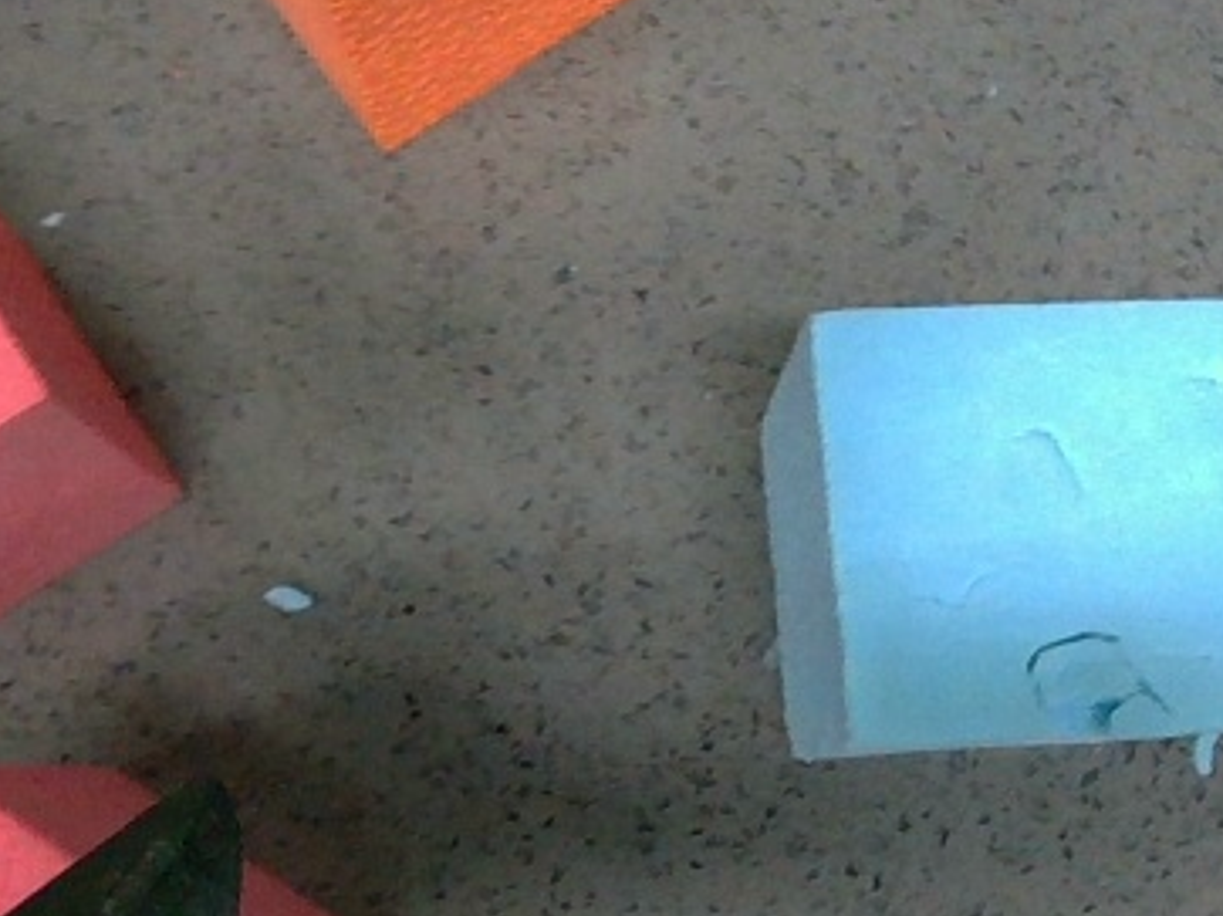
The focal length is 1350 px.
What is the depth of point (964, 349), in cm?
18.1
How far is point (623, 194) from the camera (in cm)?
24.5
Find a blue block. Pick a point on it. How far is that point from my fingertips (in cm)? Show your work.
Where the fingertips would meet: pixel (803, 829), depth: about 10.2 cm
Blue block: pixel (1018, 512), depth: about 17.7 cm
Ahead = object depth - fingertip depth = 17.7 - 10.2 = 7.5 cm
Right of the fingertips: about 3.6 cm
Down from the fingertips: about -2.8 cm
Straight-line distance = sqrt(ahead^2 + right^2 + down^2) = sqrt(7.5^2 + 3.6^2 + (-2.8)^2) = 8.8 cm
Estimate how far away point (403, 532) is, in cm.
23.1
